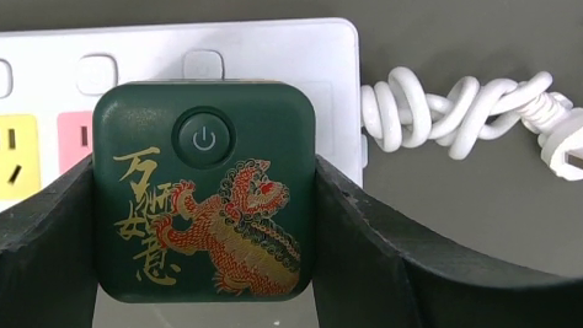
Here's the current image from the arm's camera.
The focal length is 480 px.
<question>For someone looking through this camera's viewfinder, is the dark green cube plug near (204, 164) on their right or left?</question>
<answer>Left</answer>
<question>Which way, right or left, should the robot turn its wrist to bring the dark green cube plug near (204, 164) to the middle of the picture?</question>
<answer>Left</answer>
